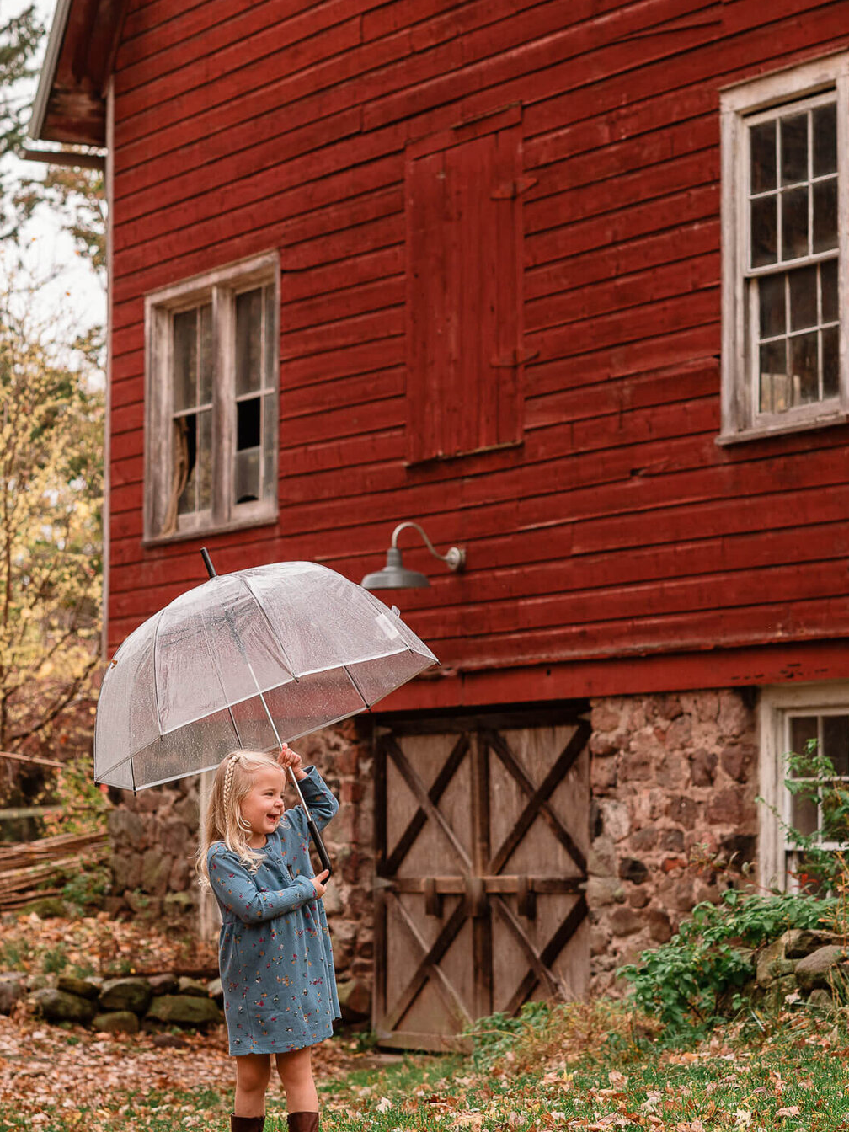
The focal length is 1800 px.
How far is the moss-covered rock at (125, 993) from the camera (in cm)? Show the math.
Opposite edges: (99, 995), (153, 995)
Physical size ≈ 37.4 cm
Size in pixels = 153 - 99 = 54 px
Depth = focal length × physical size / size in pixels = 1800 × 37.4 / 54 = 1246.7 cm
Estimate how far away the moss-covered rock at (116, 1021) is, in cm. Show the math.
Opposite edges: (92, 1022), (139, 1022)
Physical size ≈ 32.2 cm
Size in pixels = 139 - 92 = 47 px
Depth = focal length × physical size / size in pixels = 1800 × 32.2 / 47 = 1233.2 cm
